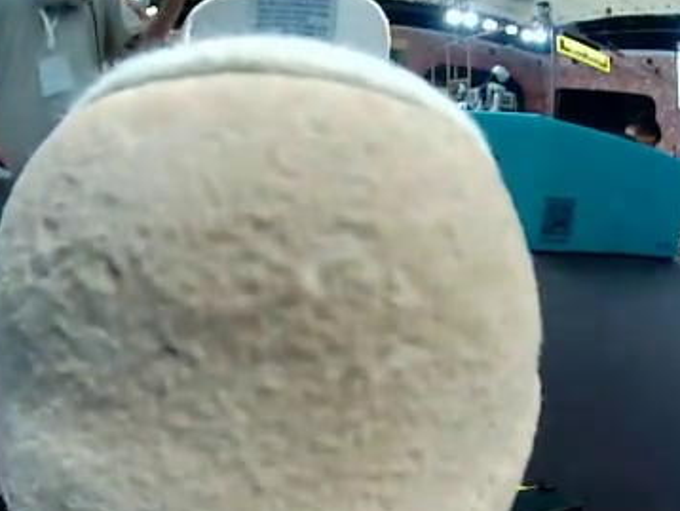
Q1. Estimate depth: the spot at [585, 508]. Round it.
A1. About 11 centimeters

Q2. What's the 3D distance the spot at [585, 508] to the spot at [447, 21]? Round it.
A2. About 707 centimeters

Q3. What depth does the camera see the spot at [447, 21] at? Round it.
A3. About 567 centimeters

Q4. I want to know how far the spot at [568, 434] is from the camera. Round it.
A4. About 15 centimeters

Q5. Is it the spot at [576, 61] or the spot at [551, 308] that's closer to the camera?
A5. The spot at [551, 308]

